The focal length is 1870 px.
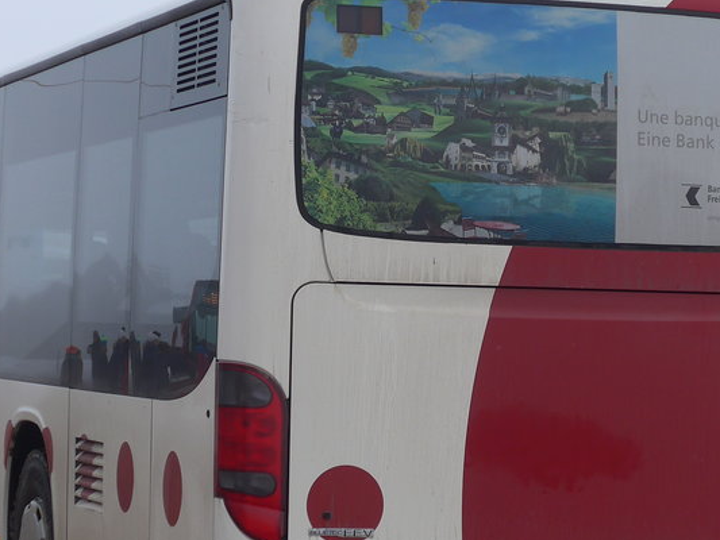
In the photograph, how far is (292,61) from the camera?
21.8 feet

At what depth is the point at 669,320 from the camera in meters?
7.03

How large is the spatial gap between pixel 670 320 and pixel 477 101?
1114mm

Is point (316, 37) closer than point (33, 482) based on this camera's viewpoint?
Yes

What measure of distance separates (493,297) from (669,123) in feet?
3.19

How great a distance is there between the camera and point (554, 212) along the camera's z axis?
6.87m

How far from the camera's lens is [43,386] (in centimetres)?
861

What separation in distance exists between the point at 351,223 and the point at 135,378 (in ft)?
4.24

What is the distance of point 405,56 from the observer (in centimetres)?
678

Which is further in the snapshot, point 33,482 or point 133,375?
point 33,482

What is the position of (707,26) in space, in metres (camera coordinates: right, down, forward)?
(1.33, -0.93, 7.14)

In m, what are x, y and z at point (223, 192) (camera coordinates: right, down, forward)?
(-0.48, -0.28, 6.66)

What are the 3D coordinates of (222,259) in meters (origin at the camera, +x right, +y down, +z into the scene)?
(-0.49, -0.04, 6.65)

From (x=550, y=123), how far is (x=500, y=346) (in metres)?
0.85

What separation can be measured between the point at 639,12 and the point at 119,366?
2525 millimetres

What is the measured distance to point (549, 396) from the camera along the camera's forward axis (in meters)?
6.87

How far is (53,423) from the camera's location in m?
8.48

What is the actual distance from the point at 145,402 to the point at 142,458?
0.74ft

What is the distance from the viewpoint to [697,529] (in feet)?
23.1

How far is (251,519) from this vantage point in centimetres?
658

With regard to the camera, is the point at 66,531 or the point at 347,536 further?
the point at 66,531
